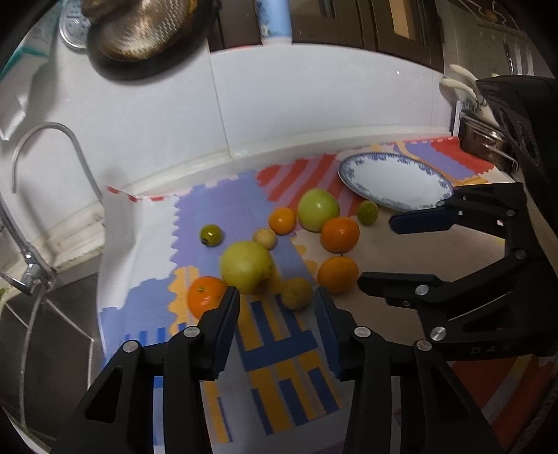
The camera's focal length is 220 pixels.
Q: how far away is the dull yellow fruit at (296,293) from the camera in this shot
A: 17.2 cm.
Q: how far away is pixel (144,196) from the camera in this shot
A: 33.2 cm.
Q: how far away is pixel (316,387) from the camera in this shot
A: 12.8 cm.
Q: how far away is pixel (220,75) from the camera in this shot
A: 27.3 cm.
